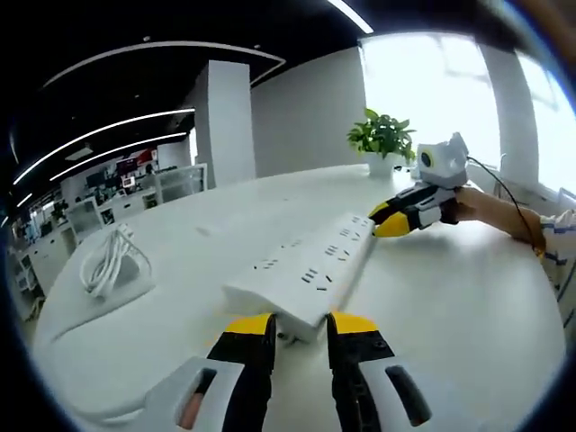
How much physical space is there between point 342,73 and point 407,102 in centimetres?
98.2

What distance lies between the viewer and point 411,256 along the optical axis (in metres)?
0.212

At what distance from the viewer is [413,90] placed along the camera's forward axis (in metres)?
1.476

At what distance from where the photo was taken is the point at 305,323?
110 mm

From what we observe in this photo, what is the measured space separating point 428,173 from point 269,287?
25.9cm

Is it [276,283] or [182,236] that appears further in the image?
[182,236]

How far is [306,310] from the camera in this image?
0.380 ft

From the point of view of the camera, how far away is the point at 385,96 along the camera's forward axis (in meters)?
1.753

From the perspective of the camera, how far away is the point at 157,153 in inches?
150.25

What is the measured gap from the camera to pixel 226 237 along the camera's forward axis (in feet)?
0.999

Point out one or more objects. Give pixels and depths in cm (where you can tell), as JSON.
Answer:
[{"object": "white power strip", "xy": [306, 270], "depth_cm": 14.5}, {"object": "potted plant", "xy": [382, 139], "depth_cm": 77.8}, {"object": "coiled white cable", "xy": [108, 265]}, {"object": "white counter", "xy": [450, 297], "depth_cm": 13.3}]

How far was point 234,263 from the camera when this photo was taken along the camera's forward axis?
0.228m

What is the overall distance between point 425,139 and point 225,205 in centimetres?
222.3

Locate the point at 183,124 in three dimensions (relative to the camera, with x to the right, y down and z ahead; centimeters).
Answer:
(-317.7, -284.6, 405.2)

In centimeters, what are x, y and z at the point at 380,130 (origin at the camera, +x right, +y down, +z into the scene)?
(40.5, -46.7, 78.2)

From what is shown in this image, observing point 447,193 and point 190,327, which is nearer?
point 190,327

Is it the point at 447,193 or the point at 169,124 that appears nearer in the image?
the point at 447,193

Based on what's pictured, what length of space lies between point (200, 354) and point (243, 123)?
329.8cm
